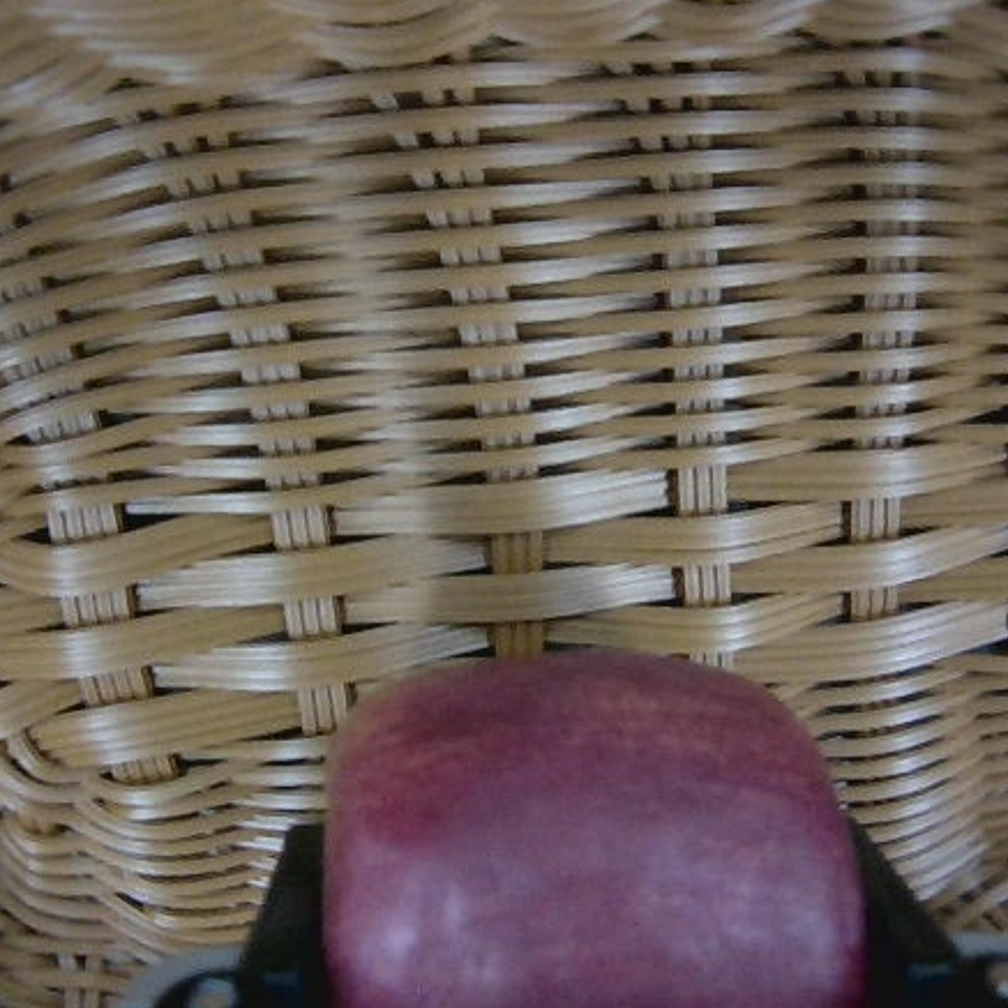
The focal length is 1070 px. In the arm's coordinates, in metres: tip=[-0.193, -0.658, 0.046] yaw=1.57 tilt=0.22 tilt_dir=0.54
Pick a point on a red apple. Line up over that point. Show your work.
Red apple: at (596, 840)
Going straight down, the gripper lands at: (538, 759)
Gap right in the picture ≈ -0.003 m
Gap up in the picture ≈ 0.027 m, after correcting for the viewing angle (in raw pixels, the point is below the landing spot)
Picture right, in the arm's axes = (cos(yaw), sin(yaw)) = (cos(1.57), sin(1.57)) = (0.001, 1.000)
Picture up, in the arm's axes = (-sin(yaw), cos(yaw)) = (-1.000, 0.001)
Move = gap right × picture right + gap up × picture up = -0.003 × (0.001, 1.000) + 0.027 × (-1.000, 0.001) = (-0.027, -0.003) m
Target = tip + move = (-0.193, -0.658) + (-0.027, -0.003) = (-0.220, -0.661) m
Length of the move = √((-0.027)² + (-0.003)²) = 0.027 m
Lined up before the move (within 0.02 m)? 0.027 ≥ 0.02, so no
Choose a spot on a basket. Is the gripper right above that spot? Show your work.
Basket: at (273, 321)
Going straight down, the gripper lands at: (538, 759)
Gap right in the picture ≈ -0.038 m
Gap up in the picture ≈ 0.080 m
Picture right, in the arm's axes = (cos(yaw), sin(yaw)) = (cos(1.57), sin(1.57)) = (0.001, 1.000)
Picture up, in the arm's axes = (-sin(yaw), cos(yaw)) = (-1.000, 0.001)
Move = gap right × picture right + gap up × picture up = -0.038 × (0.001, 1.000) + 0.080 × (-1.000, 0.001) = (-0.080, -0.038) m
Target = tip + move = (-0.193, -0.658) + (-0.080, -0.038) = (-0.273, -0.696) m
Length of the move = √((-0.080)² + (-0.038)²) = 0.089 m
Lined up (within 0.02 m)? 0.089 ≥ 0.02, so no
